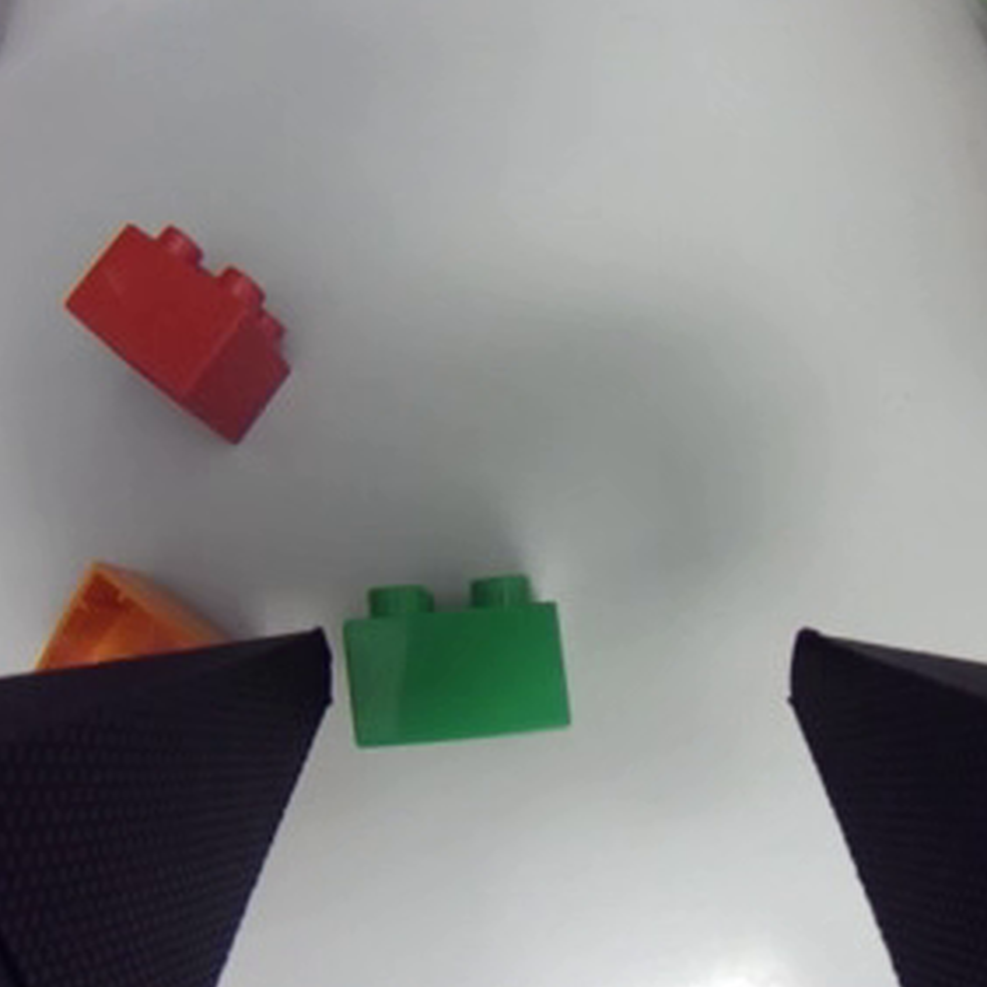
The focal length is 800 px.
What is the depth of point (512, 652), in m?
0.112
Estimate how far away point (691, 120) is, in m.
0.174
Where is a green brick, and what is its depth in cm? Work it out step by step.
Location: (449, 666)
Endpoints: (347, 671), (560, 649)
Span in pixels = √((560 − 347)² + (671 − 649)²) = 214 px
Actual span ≈ 3.1 cm
Distance = focal length × actual span / span in pixels = 800 × 3.1 / 214 = 11.6 cm
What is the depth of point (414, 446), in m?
0.149
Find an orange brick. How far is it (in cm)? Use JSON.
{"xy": [124, 621], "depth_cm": 12.9}
